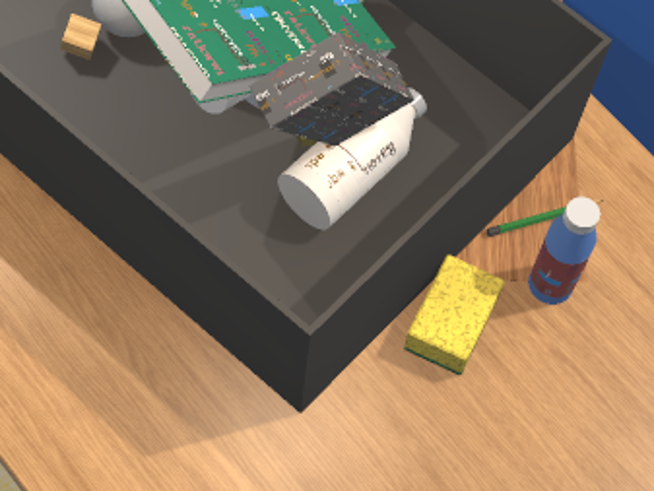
**I'd like the distance from the camera to the sponge at x=453, y=315.**
1.29 m

**Could you check if the surface at x=325, y=99 is closer to the camera than 0.6 m? Reply YES or NO.**
NO

**Which one is deeper in the image, the surface at x=181, y=427 or the surface at x=396, y=57?**
the surface at x=396, y=57

**So how far away from us is the surface at x=327, y=340 in this picture?**
1.18 m

**The sponge at x=453, y=315 is how far from the surface at x=259, y=167?**
0.25 m

**How much distance lies between the surface at x=198, y=22 and the surface at x=280, y=385, point to point?**
0.32 m

**Report the depth value at the surface at x=259, y=167.**
1.39 m

